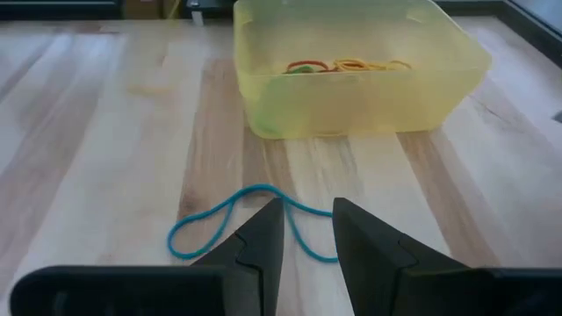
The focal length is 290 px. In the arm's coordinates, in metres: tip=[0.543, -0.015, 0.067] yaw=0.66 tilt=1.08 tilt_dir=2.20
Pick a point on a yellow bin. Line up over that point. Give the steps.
Yellow bin: at (354, 102)
Going straight down, the gripper lands at: (294, 278)
Error right in the picture ≈ 0.043 m
Error up in the picture ≈ 0.111 m
Picture right, in the arm's axes = (cos(yaw), sin(yaw)) = (cos(0.66), sin(0.66)) = (0.790, 0.613)
Picture up, in the arm's axes = (-sin(yaw), cos(yaw)) = (-0.613, 0.790)
Move = error right × picture right + error up × picture up = 0.043 × (0.790, 0.613) + 0.111 × (-0.613, 0.790) = (-0.034, 0.114) m
Target = tip + move = (0.543, -0.015) + (-0.034, 0.114) = (0.509, 0.099) m
Distance to move = √((-0.034)² + 0.114²) = 0.119 m
Lined up before the move (within 0.02 m)? 0.119 ≥ 0.02, so no
